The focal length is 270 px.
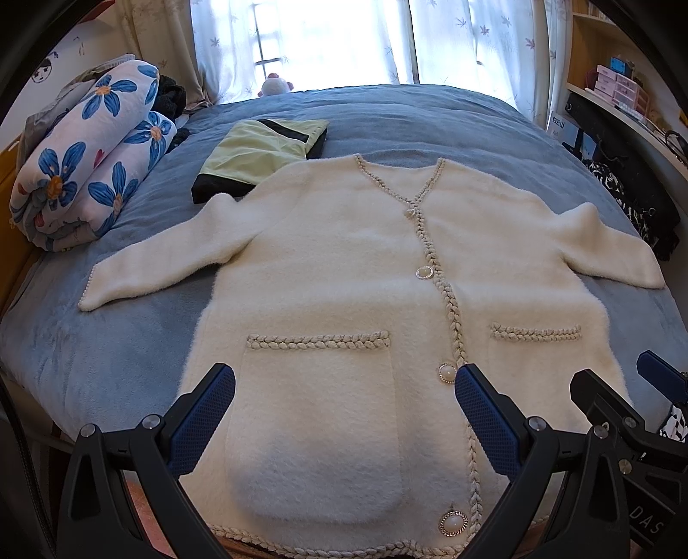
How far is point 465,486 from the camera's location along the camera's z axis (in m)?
0.146

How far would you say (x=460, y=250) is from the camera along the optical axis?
1.091 ft

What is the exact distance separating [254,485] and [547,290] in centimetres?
39.3

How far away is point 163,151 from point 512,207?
106.4 centimetres

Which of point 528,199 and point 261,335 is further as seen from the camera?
point 528,199

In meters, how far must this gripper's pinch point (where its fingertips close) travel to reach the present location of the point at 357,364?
0.111

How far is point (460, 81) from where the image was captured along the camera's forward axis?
0.904 metres

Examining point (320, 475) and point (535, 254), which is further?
point (535, 254)

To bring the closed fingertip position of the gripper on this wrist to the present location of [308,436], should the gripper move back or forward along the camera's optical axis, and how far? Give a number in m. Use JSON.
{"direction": "forward", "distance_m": 0.065}

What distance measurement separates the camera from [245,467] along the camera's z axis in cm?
17.8

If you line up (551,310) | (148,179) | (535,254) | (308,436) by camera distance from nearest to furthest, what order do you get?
1. (308,436)
2. (551,310)
3. (535,254)
4. (148,179)

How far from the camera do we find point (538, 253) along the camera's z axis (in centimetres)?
31.6

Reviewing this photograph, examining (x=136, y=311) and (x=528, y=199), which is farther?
(x=528, y=199)

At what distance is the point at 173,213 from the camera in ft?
1.554

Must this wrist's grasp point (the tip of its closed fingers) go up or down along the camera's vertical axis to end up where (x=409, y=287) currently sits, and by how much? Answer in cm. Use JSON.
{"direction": "up", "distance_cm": 3.9}

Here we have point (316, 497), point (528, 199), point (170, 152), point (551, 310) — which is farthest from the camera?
point (170, 152)

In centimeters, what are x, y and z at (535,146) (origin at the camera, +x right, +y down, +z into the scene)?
(59.3, -44.3, 55.8)

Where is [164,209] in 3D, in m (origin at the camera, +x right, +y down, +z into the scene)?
(-0.413, -0.191, 0.494)

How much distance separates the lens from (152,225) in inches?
18.18

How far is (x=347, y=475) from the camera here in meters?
0.171

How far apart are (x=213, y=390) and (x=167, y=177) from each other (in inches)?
30.74

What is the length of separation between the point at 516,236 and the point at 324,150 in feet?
1.446

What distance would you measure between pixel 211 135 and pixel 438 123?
2.464 feet

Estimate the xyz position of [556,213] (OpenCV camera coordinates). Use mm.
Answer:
(429, -155, 385)

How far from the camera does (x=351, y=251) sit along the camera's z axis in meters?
0.341

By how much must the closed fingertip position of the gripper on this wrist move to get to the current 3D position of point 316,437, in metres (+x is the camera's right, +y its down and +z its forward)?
(-0.021, 0.086, 0.064)

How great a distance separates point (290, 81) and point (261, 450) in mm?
1504
